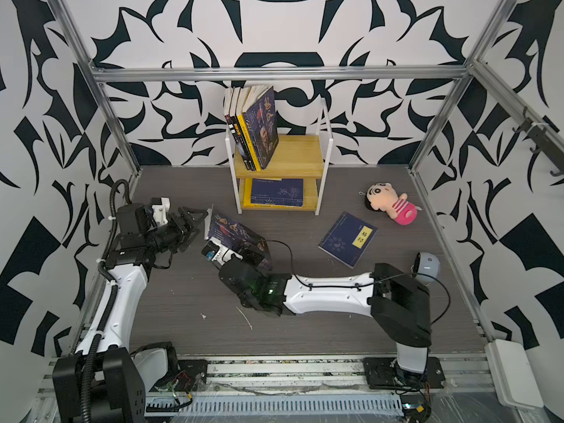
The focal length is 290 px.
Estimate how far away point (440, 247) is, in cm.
101.5
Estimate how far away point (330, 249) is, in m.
0.989
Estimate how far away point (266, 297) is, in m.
0.613
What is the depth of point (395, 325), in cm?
45.9
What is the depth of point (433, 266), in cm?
86.7
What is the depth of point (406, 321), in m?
0.472
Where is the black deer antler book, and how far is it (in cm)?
(248, 159), 89.9 cm
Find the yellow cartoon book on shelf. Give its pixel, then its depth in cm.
(248, 201), 105.7 cm
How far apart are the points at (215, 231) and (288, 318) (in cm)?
33.9
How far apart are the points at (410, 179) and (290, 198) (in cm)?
56.7
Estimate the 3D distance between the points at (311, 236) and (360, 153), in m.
0.464
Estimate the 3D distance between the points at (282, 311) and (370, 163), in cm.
89.9
